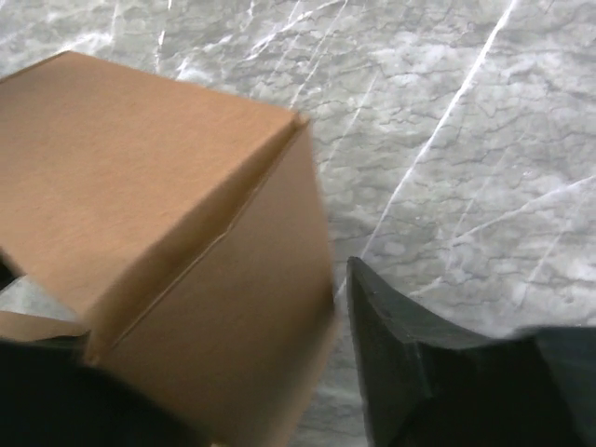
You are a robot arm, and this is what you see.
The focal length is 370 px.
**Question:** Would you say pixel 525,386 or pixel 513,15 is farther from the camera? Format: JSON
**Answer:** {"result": "pixel 513,15"}

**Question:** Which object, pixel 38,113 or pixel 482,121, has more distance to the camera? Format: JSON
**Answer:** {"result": "pixel 482,121"}

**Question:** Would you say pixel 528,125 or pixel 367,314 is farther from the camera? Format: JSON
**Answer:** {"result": "pixel 528,125"}

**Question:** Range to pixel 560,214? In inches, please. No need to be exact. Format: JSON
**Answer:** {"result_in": 7}

